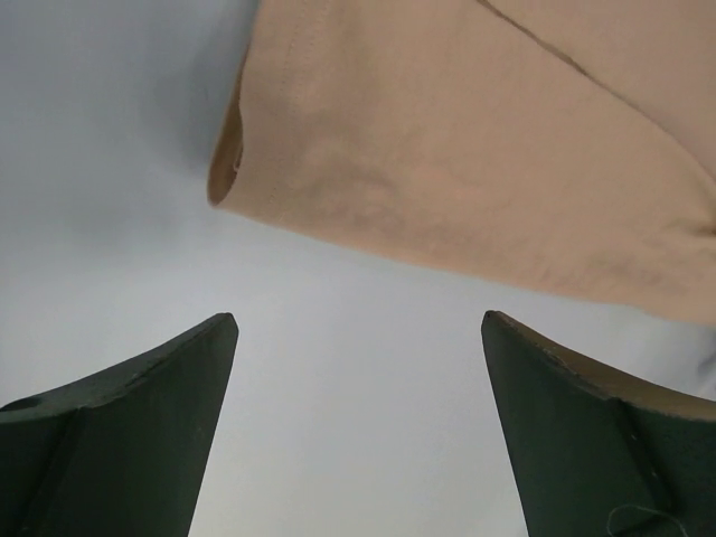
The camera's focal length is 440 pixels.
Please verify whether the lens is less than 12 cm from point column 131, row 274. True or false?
false
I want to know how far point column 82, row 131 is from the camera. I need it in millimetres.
about 140 mm
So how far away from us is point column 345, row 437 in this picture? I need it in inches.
about 10.4 in
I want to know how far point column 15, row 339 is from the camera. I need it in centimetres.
about 15.7 cm
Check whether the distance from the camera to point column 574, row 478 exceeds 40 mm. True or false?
true
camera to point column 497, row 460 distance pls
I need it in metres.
about 0.368 m
